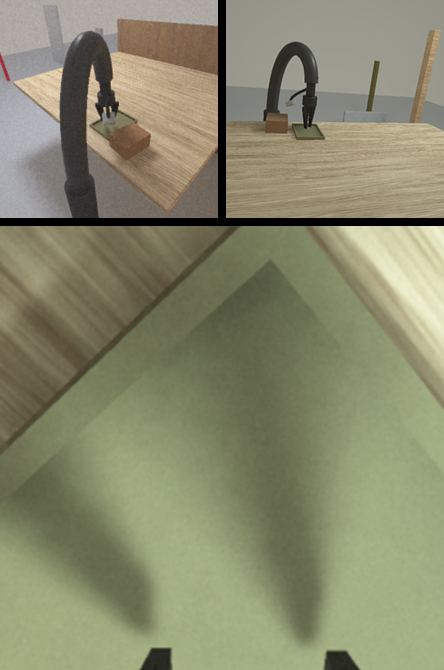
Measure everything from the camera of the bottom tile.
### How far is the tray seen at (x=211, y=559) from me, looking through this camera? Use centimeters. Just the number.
13

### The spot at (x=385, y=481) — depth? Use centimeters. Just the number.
12

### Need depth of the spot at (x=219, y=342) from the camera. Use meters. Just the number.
0.11

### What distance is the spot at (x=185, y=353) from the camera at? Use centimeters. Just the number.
11

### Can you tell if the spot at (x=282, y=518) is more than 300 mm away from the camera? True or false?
False.

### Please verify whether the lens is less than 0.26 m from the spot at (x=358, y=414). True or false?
True.

